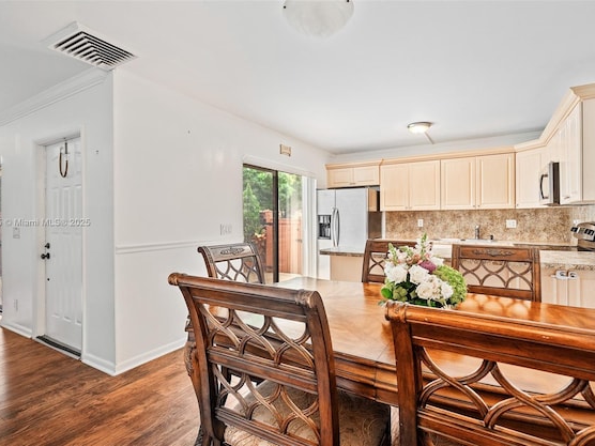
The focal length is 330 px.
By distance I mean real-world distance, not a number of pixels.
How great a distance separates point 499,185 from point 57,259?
212 inches

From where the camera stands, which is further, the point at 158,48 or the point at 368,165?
the point at 368,165

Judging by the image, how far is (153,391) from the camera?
2335 mm

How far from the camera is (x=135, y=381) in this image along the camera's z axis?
2470 millimetres

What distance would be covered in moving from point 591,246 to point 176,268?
393cm

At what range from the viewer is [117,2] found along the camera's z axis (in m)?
1.80

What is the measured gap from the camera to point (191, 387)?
240 cm

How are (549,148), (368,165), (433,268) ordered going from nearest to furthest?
(433,268) → (549,148) → (368,165)

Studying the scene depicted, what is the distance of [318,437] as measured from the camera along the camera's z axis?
92cm

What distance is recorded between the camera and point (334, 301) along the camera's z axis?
1.69 metres

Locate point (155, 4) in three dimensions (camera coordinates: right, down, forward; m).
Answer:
(-0.79, -1.21, 1.82)

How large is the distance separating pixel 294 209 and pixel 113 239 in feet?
10.3

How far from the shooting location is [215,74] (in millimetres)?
2701

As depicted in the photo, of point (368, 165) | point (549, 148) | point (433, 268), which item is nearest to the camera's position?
point (433, 268)

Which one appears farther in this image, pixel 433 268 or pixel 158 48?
pixel 158 48

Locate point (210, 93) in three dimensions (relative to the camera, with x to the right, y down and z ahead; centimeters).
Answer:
(-82, -122, 311)

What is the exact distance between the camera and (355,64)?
2.55m

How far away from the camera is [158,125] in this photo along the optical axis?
292 cm

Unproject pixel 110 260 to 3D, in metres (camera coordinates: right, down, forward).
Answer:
(-1.48, 0.30, 2.60)

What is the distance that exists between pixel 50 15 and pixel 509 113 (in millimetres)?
4297

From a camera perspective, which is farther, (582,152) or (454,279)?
(582,152)

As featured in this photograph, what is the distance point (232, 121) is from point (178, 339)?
236cm

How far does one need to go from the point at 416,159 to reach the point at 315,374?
186 inches
